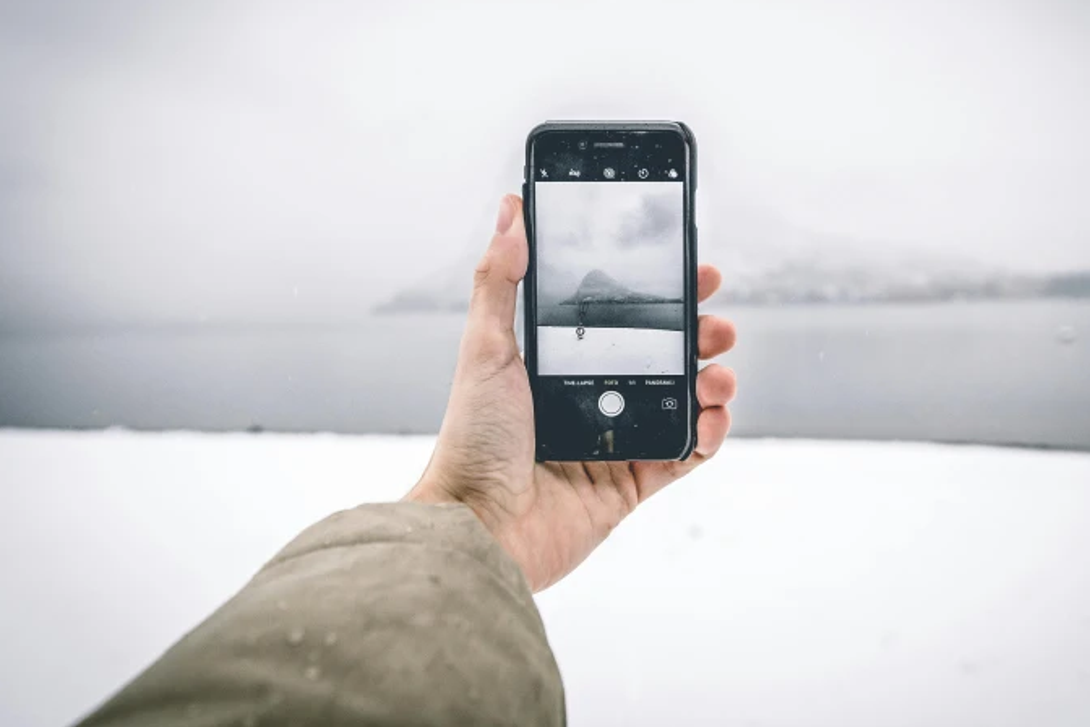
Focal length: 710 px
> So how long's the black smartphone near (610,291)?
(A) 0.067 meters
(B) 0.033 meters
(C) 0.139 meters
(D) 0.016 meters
C
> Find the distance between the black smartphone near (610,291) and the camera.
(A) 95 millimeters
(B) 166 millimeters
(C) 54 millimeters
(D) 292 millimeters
D
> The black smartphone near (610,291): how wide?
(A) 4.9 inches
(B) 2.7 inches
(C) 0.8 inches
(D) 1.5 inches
B
